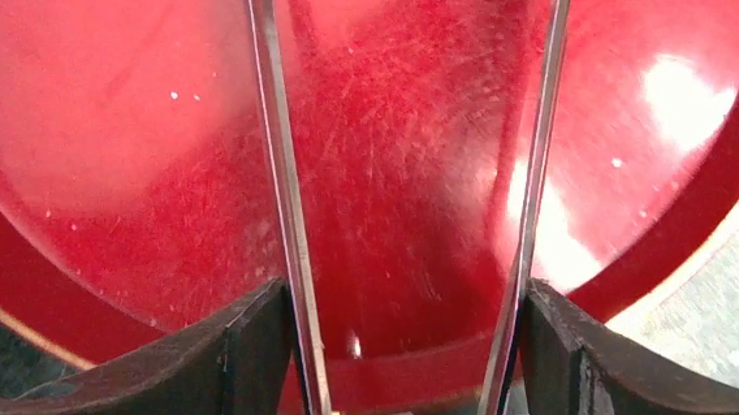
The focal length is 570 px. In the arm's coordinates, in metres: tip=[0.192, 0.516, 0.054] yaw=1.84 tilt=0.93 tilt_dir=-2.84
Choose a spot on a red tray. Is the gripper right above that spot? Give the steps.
Red tray: at (77, 186)
Where the gripper would land: (411, 285)
Error right in the picture ≈ -0.106 m
Error up in the picture ≈ 0.032 m
Picture right, in the arm's axes = (cos(yaw), sin(yaw)) = (cos(1.84), sin(1.84)) = (-0.266, 0.964)
Picture up, in the arm's axes = (-sin(yaw), cos(yaw)) = (-0.964, -0.266)
Move = error right × picture right + error up × picture up = -0.106 × (-0.266, 0.964) + 0.032 × (-0.964, -0.266) = (-0.003, -0.111) m
New position = tip + move = (0.192, 0.516) + (-0.003, -0.111) = (0.189, 0.405) m
Distance to move = √((-0.003)² + (-0.111)²) = 0.111 m
Lined up (within 0.02 m)? 0.111 ≥ 0.02, so no
